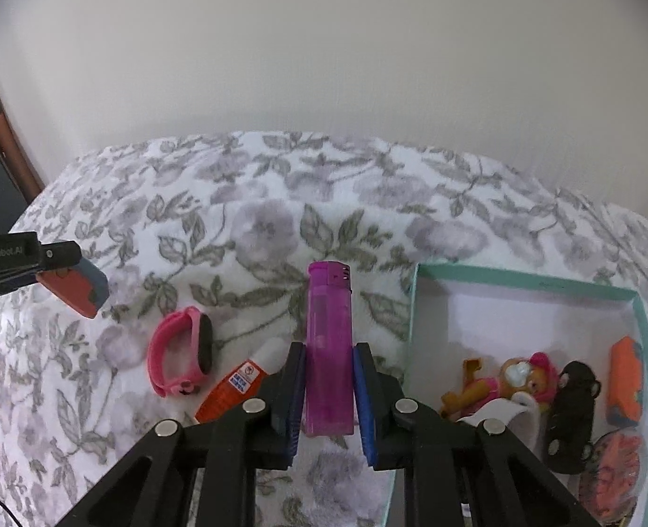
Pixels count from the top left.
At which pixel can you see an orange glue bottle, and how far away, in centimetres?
(239, 386), 15.3 cm
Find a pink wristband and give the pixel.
(182, 353)
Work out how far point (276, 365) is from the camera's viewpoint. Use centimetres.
16.6 cm
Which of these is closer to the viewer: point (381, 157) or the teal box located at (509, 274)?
the teal box located at (509, 274)
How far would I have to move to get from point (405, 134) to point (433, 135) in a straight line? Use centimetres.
3.6 cm
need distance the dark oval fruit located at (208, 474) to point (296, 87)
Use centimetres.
can't see any dark oval fruit
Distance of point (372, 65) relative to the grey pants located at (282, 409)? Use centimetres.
not in frame
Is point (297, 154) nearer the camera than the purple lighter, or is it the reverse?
the purple lighter
